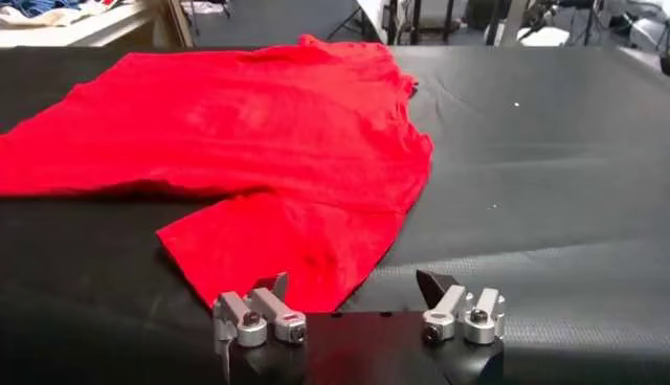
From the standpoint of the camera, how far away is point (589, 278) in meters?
0.247

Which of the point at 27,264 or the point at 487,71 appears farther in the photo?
the point at 487,71

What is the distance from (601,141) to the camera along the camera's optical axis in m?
0.381

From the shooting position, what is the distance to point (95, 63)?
1.895 feet

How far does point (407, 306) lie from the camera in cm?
23.6

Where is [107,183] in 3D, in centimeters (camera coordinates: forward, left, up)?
(32.5, 21.9, 1.4)

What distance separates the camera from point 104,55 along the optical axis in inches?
23.70

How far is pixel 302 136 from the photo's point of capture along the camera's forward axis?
38.5 centimetres

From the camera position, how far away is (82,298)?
0.795 ft

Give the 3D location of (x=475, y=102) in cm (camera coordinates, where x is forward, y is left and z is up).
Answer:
(45.5, -18.3, 12.7)

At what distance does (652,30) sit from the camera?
137.4cm

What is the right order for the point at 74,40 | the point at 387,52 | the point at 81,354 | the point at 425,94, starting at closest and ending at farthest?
the point at 81,354, the point at 425,94, the point at 387,52, the point at 74,40

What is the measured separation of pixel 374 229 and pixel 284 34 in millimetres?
3458

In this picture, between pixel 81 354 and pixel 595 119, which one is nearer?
pixel 81 354

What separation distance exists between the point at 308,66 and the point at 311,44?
0.068m

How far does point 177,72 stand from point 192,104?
0.112 metres

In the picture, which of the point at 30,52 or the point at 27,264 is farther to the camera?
the point at 30,52

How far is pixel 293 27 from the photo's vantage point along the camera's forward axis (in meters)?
3.437

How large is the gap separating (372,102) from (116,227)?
315 millimetres

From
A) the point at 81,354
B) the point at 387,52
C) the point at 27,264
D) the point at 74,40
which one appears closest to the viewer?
the point at 81,354

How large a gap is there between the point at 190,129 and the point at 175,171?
87 mm

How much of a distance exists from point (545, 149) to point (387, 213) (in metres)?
0.211

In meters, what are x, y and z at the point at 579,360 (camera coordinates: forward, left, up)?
(0.206, -0.146, -0.098)
